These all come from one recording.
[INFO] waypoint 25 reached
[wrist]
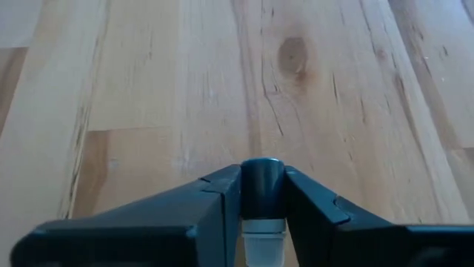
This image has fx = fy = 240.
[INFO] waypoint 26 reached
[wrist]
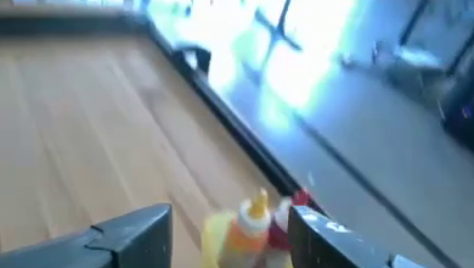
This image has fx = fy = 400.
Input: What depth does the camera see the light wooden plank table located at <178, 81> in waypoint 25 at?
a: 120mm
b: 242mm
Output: a
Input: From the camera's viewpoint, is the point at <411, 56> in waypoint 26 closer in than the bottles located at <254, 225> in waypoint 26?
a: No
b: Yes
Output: a
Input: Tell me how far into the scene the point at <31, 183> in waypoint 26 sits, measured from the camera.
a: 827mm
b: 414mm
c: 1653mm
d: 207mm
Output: b
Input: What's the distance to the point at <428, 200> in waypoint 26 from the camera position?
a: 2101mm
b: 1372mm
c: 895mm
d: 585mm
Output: a
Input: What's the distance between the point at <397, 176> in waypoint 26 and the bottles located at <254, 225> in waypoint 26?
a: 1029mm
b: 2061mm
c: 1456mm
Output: b
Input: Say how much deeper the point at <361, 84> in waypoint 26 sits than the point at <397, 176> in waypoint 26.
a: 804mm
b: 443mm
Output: a
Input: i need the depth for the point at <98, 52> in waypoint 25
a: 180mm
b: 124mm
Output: b
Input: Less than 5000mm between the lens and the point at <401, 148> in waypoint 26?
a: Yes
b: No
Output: a
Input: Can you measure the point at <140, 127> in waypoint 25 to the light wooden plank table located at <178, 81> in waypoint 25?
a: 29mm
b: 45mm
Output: a
